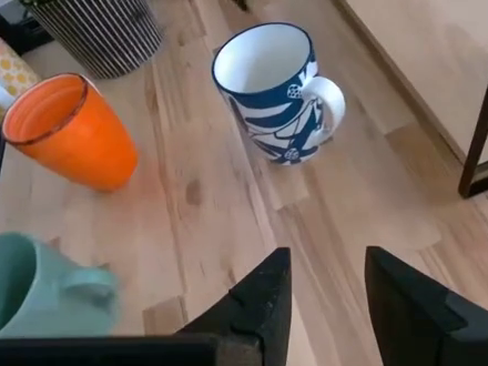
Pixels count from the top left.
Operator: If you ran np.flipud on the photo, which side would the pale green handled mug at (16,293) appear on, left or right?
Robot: left
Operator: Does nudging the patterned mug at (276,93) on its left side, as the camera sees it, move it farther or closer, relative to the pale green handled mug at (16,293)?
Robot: farther
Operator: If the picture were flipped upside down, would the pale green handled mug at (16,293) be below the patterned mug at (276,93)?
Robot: no
